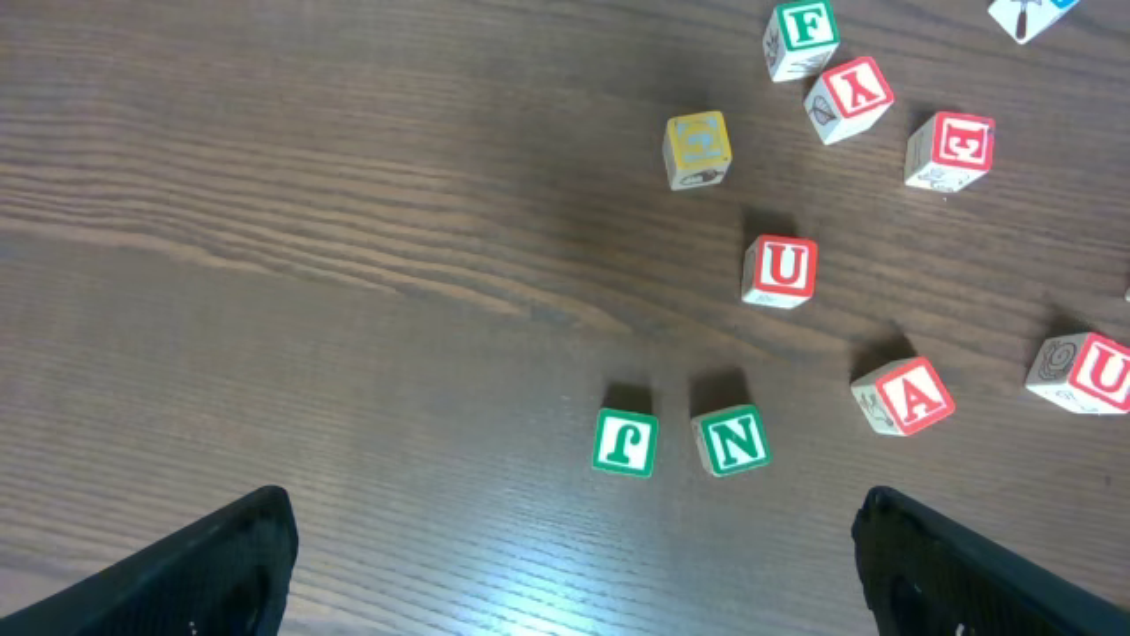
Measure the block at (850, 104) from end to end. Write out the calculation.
Real span ≈ 3.9 cm
Endpoints: (833, 69), (864, 131)
Span in pixels = √((864 − 833)² + (131 − 69)²) = 69 px
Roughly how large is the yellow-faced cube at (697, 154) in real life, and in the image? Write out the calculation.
Real span ≈ 3.7 cm
Endpoints: (691, 116), (702, 184)
Span in pixels = √((702 − 691)² + (184 − 116)²) = 69 px
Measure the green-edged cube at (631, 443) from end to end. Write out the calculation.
Real span ≈ 3.1 cm
Endpoints: (595, 437), (656, 448)
Span in pixels = √((656 − 595)² + (448 − 437)²) = 62 px
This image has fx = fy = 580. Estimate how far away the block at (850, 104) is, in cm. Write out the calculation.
Distance = focal length × real span ÷ span in pixels = 580 × 3.9 ÷ 69 = 32.8 cm
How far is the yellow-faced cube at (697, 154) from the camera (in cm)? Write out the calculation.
Distance = focal length × real span ÷ span in pixels = 580 × 3.7 ÷ 69 = 31.1 cm
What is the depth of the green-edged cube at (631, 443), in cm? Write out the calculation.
Distance = focal length × real span ÷ span in pixels = 580 × 3.1 ÷ 62 = 29.0 cm
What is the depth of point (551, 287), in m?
0.334
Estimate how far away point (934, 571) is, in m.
0.073
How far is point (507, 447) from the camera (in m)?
0.320
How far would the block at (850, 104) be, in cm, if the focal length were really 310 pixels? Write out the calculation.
Distance = focal length × real span ÷ span in pixels = 310 × 3.9 ÷ 69 = 17.5 cm
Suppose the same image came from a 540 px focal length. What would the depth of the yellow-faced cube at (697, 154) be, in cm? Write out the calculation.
Distance = focal length × real span ÷ span in pixels = 540 × 3.7 ÷ 69 = 29.0 cm
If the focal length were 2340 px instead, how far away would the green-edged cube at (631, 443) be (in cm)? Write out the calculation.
Distance = focal length × real span ÷ span in pixels = 2340 × 3.1 ÷ 62 = 117.0 cm
